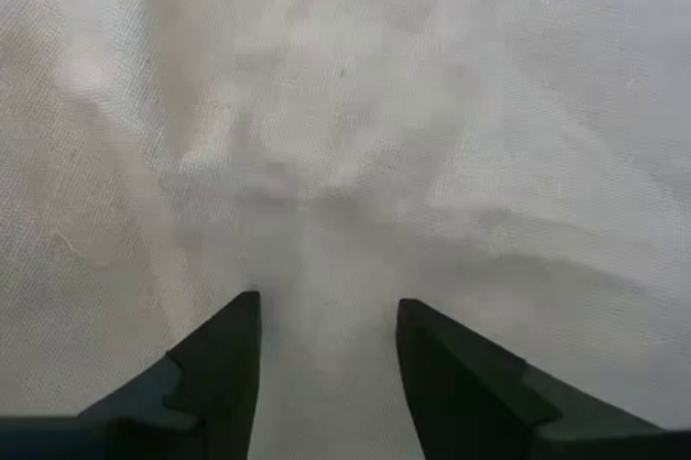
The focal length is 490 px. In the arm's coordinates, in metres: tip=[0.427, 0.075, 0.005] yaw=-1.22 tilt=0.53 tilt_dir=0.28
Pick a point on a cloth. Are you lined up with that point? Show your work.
Cloth: at (284, 137)
Spot straight below the gripper: (329, 314)
Offset right in the picture ≈ -0.010 m
Offset up in the picture ≈ 0.043 m
Picture right, in the arm's axes = (cos(yaw), sin(yaw)) = (cos(-1.22), sin(-1.22)) = (0.344, -0.939)
Picture up, in the arm's axes = (-sin(yaw), cos(yaw)) = (0.939, 0.344)
Move = offset right × picture right + offset up × picture up = -0.010 × (0.344, -0.939) + 0.043 × (0.939, 0.344) = (0.037, 0.024) m
Goal = tip + move = (0.427, 0.075) + (0.037, 0.024) = (0.464, 0.099) m
Distance to move = √(0.037² + 0.024²) = 0.044 m
Lined up (within 0.02 m)? 0.044 ≥ 0.02, so no
